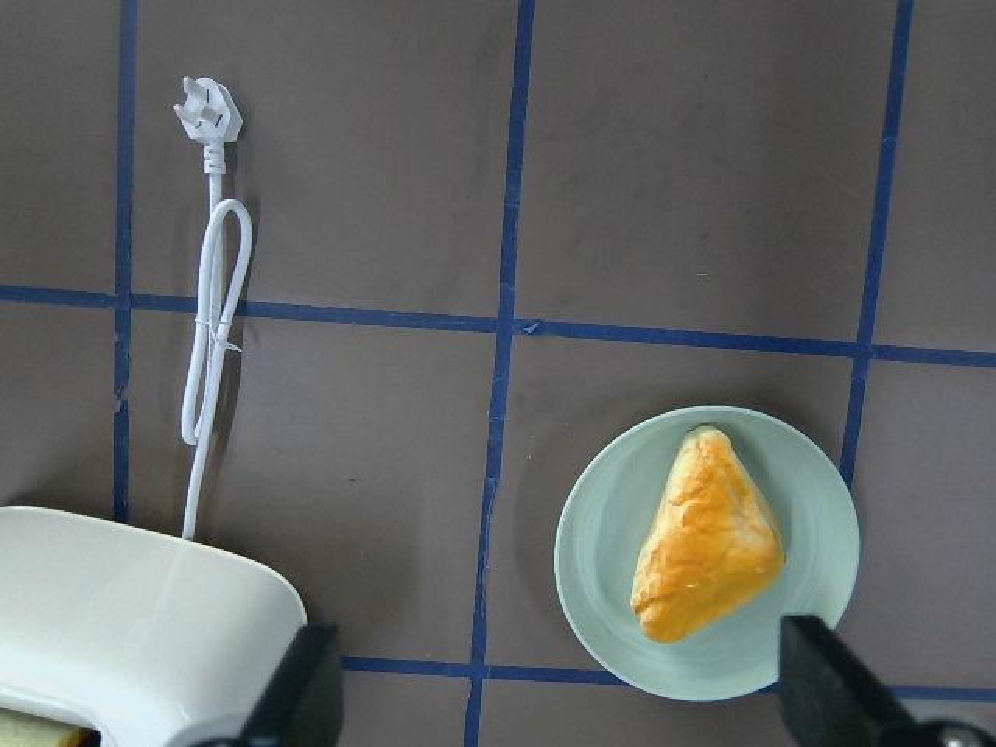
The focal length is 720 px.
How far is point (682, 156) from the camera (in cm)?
45.6
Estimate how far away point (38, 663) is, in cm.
32.8
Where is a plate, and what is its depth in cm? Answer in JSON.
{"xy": [727, 660], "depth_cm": 49.0}
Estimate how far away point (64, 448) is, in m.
0.47
